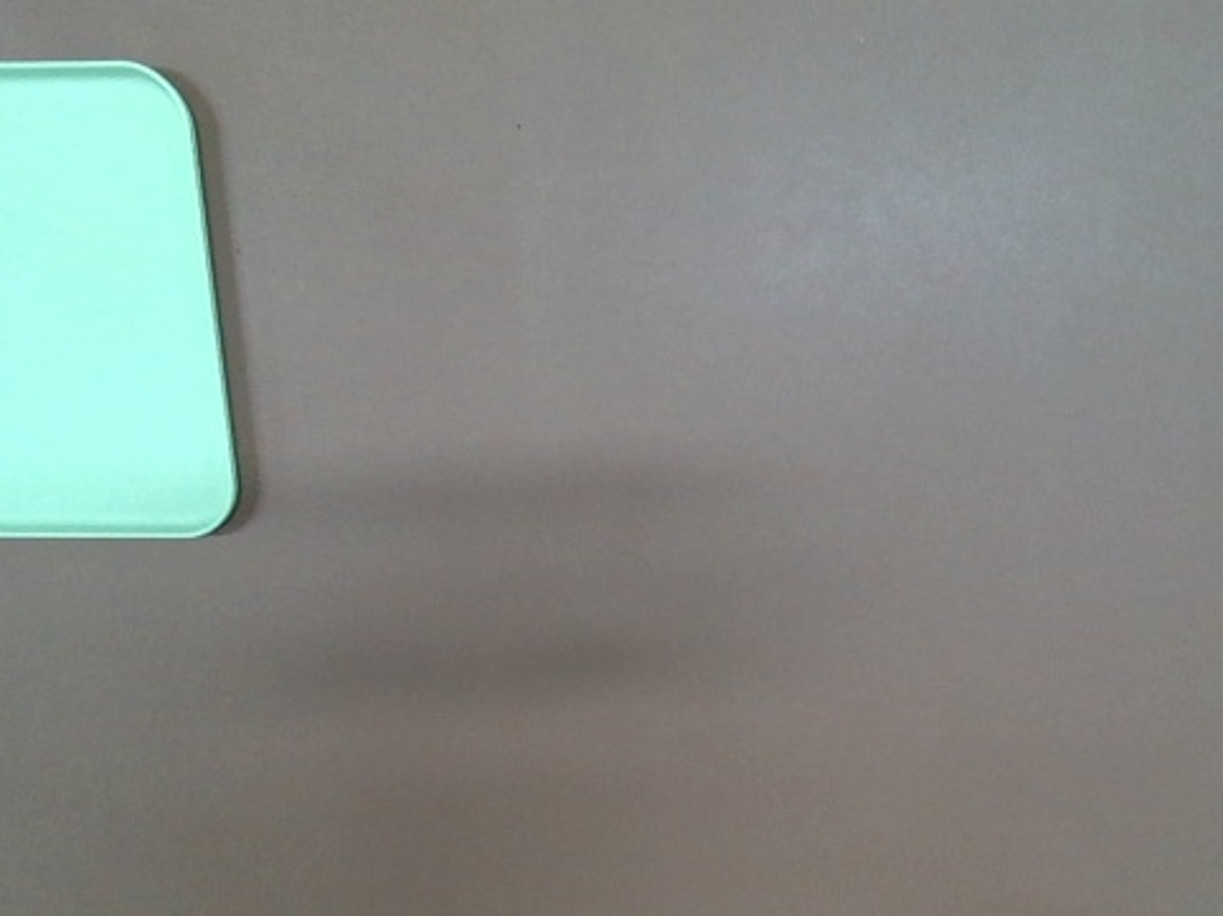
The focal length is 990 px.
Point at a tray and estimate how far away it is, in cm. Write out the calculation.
Location: (44, 338)
Edges: (50, 64), (50, 534)
Size in the image = 534 - 64 = 470 px
Physical size ~ 27.0 cm
Distance from the camera = focal length * physical size / size in the image = 990 * 27.0 / 470 = 56.9 cm
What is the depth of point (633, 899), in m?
0.66
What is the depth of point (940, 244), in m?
0.54
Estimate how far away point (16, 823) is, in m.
0.67
